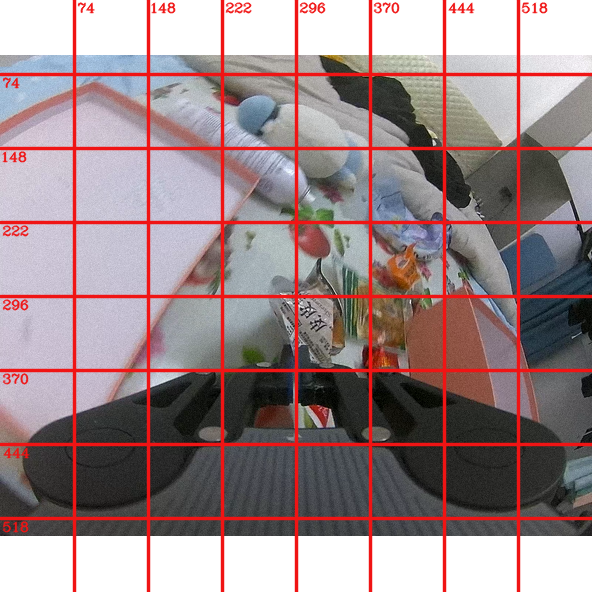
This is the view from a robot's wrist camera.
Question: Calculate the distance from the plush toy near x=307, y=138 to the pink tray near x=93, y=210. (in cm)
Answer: About 27.8 cm

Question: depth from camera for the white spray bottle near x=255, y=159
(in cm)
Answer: About 31.3 cm

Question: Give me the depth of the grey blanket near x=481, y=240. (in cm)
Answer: About 74.6 cm

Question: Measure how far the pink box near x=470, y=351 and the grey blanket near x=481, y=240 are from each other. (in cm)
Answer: About 64.7 cm

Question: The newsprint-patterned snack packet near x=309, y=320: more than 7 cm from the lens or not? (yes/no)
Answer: Yes

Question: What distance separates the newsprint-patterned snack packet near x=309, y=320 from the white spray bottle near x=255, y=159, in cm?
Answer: About 24.4 cm

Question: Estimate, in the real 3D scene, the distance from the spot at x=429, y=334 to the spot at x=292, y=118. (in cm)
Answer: About 35.8 cm

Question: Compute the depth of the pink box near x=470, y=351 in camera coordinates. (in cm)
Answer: About 28.6 cm

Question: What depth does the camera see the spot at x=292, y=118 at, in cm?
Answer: About 33.0 cm

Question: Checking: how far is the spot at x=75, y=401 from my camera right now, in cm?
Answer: About 13.3 cm

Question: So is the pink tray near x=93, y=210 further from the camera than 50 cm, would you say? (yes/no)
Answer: No

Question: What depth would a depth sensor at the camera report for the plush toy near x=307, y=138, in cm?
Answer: About 33.6 cm

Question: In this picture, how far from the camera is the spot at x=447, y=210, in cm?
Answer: About 65.8 cm

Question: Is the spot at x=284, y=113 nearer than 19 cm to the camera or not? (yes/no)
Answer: No

